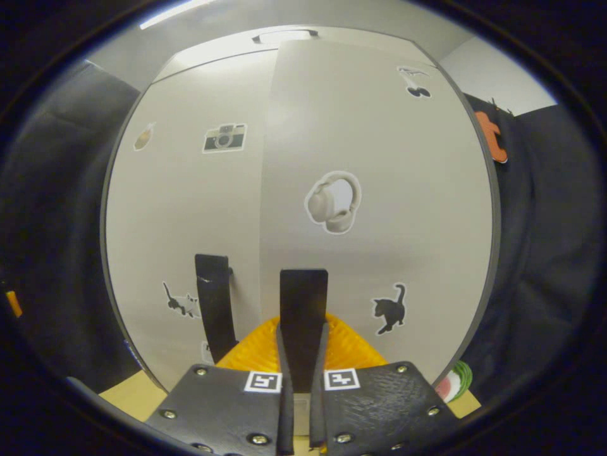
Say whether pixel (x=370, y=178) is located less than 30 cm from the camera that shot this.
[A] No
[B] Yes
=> B
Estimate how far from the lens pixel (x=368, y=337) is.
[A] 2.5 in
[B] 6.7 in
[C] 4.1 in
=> B
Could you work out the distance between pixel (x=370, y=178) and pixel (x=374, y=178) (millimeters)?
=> 4 mm
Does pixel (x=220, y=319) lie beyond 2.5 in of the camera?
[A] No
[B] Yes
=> B
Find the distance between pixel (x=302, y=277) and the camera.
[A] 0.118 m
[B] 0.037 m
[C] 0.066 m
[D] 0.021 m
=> A
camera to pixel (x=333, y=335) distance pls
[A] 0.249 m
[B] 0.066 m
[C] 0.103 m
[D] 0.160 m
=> C
